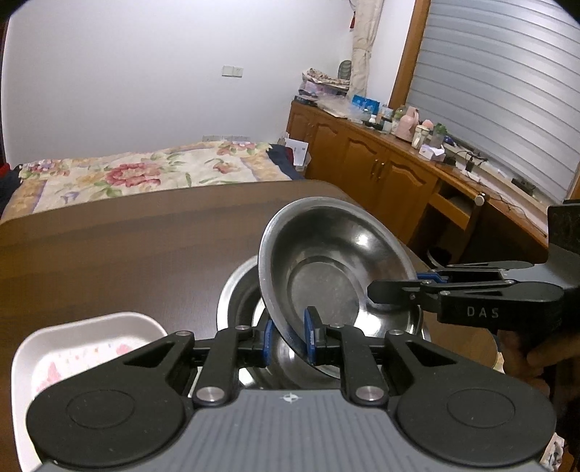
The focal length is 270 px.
Prompt: I want the one farther from the camera, the floral blanket at (x=145, y=171) or the small steel bowl at (x=326, y=261).
Response: The floral blanket

Prompt: What's the depth of pixel (x=392, y=359) in this frame in centimetres?
Response: 8.5 centimeters

Prompt: what's the real distance the brown table at (x=127, y=247) to the floral blanket at (x=145, y=171)
Give it in centimetres.
Response: 93.6 centimeters

Prompt: does the larger steel bowl at (x=239, y=291) sit further than 15 centimeters away from the lens
(yes/no)
Response: Yes

